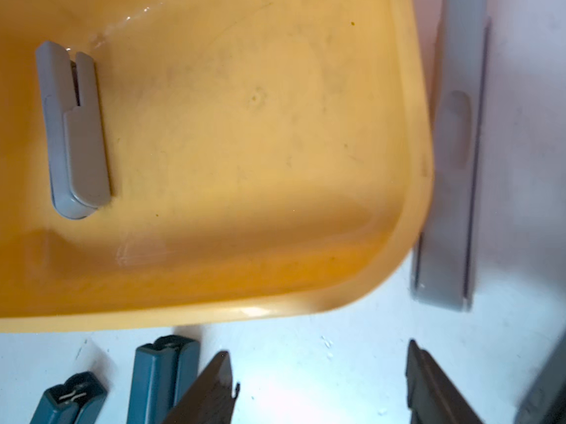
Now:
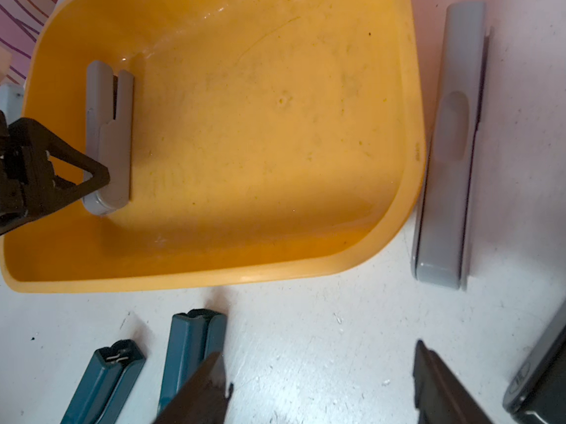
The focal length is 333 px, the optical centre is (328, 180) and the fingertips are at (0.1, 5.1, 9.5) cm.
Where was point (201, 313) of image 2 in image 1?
[170, 342]
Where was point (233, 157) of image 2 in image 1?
[201, 162]
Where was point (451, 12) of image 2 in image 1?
[448, 1]
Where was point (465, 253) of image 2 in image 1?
[470, 272]
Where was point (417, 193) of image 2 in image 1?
[425, 214]
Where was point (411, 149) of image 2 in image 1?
[416, 162]
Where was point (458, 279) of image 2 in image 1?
[462, 299]
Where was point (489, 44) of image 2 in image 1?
[489, 38]
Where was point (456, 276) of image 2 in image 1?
[460, 296]
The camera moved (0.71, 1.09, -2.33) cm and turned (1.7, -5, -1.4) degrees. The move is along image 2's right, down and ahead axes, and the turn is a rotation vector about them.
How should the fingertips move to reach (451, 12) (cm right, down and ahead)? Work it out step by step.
Match in image 1: (448, 1)
Lens distortion: small
Without the rotation = (448, 1) rotated by (-1.7, 5, 1.4) degrees = (484, 11)
Shift in x = 484 - 451 = 33 px
Pixels from centre = 484 - 328 = 156 px
Depth = (focal length * move right - pixels from centre * move ahead) / shift = (333 * 0.71 - 156 * (-2.33)) / 33 = (236.43 - (-363.48)) / 33 = 599.91 / 33 = 18.2 cm
Right of the camera ≈ 6.8 cm
Down from the camera ≈ -8.6 cm
Offset = (right, down, depth) - fingertips = (6.8, -8.6, 18.2) - (0.1, 5.1, 9.5) = (6.7, -13.7, 8.7) cm
Between the fingers? no
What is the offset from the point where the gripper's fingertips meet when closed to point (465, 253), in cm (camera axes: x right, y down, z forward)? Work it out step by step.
Match in image 1: (470, 272)
Lens distortion: small
Without the rotation = (470, 272) rotated by (-1.7, 5, 1.4) degrees = (505, 291)
Shift in x = 505 - 465 = 40 px
Pixels from centre = 505 - 328 = 177 px
Depth = (focal length * move right - pixels from centre * move ahead) / shift = (333 * 0.71 - 177 * (-2.33)) / 40 = (236.43 - (-412.41)) / 40 = 648.84 / 40 = 16.2 cm
Right of the camera ≈ 6.7 cm
Down from the camera ≈ 3.3 cm
Offset = (right, down, depth) - fingertips = (6.7, 3.3, 16.2) - (0.1, 5.1, 9.5) = (6.6, -1.8, 6.7) cm
Between the fingers? no
